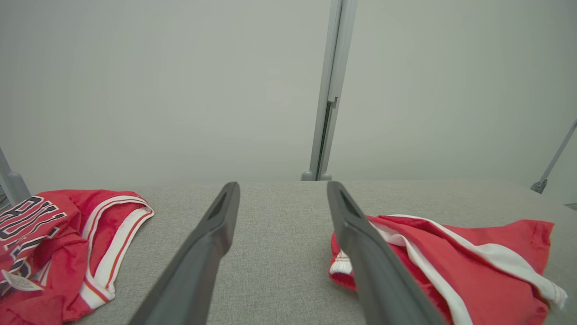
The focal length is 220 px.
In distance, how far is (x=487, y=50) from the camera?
0.67 meters

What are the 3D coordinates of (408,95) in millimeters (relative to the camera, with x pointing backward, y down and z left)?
(-711, -249, -388)

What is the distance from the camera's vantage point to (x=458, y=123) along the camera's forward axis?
2.559 ft

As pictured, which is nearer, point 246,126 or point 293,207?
point 293,207

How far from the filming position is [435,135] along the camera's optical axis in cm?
79.0

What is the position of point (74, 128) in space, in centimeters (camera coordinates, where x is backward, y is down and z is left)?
(-62.9, -12.9, 63.5)

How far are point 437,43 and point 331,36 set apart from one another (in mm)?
329

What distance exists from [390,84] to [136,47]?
28.80 inches

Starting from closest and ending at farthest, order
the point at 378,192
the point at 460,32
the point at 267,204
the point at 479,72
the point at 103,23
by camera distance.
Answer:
the point at 267,204, the point at 378,192, the point at 103,23, the point at 460,32, the point at 479,72

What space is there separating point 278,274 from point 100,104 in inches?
28.01

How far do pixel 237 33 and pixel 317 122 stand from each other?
34.5cm

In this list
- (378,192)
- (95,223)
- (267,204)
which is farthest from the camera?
(378,192)

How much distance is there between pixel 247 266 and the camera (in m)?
0.26

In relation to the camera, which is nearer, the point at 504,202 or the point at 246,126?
the point at 504,202

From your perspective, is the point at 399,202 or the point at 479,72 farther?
the point at 479,72

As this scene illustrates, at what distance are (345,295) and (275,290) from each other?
0.07 metres

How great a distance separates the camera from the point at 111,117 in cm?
63.3

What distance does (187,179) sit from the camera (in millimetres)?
757

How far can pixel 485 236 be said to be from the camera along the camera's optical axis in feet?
0.89

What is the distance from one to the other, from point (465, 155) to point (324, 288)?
3.007ft

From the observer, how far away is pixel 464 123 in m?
0.78

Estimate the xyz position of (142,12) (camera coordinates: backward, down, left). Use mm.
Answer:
(-535, -401, 368)

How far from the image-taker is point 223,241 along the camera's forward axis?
82mm
